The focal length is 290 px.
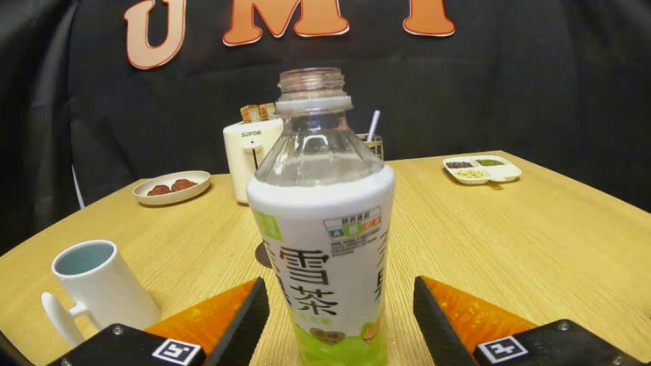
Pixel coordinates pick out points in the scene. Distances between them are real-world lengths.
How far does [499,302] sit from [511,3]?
91.6cm

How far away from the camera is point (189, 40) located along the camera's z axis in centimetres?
71.5

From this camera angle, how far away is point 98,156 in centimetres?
89.9

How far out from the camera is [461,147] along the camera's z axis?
74.0cm

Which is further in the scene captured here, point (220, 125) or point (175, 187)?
point (220, 125)

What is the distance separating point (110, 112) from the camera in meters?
0.839

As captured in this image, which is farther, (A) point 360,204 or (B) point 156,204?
(B) point 156,204

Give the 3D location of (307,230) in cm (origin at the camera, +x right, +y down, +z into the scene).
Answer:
(-0.7, 2.0, 10.6)

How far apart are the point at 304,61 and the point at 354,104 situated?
18.9 centimetres

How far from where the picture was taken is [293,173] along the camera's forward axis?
0.360 ft

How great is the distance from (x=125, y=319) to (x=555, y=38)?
1.182 m

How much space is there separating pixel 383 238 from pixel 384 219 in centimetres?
1.1

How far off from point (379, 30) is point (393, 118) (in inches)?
10.95

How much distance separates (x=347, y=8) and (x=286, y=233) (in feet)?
2.517

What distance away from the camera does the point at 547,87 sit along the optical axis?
631 mm

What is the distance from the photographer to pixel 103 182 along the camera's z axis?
93.3 cm

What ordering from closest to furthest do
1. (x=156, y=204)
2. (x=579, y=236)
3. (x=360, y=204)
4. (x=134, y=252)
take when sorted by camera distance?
(x=360, y=204), (x=579, y=236), (x=134, y=252), (x=156, y=204)

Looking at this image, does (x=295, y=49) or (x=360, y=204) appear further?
(x=295, y=49)

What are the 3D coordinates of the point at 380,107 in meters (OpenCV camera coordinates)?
(0.143, -0.226, 0.721)

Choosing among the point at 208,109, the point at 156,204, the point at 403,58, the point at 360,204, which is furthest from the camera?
the point at 208,109

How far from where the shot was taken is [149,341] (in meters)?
0.071

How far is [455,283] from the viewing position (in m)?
0.247

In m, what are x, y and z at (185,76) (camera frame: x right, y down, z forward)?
(-0.439, -0.366, 0.759)
